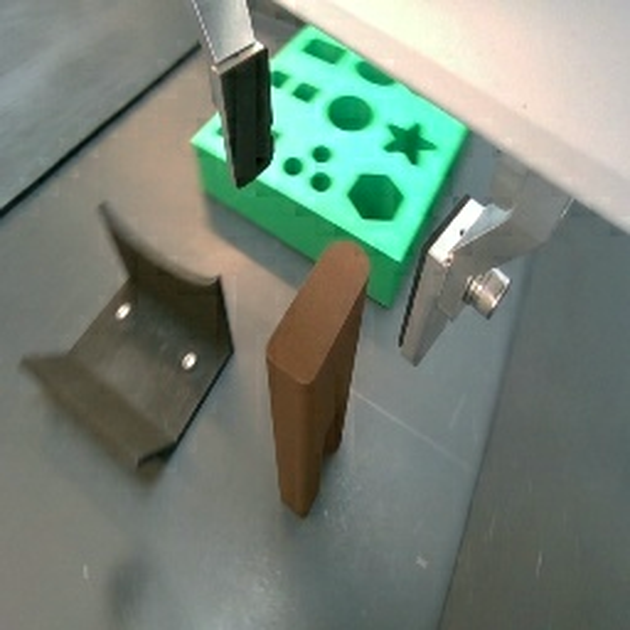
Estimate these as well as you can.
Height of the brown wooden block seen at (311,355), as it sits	15.1 centimeters
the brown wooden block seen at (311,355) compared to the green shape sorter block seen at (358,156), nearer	The brown wooden block
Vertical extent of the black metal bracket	6.1 centimeters
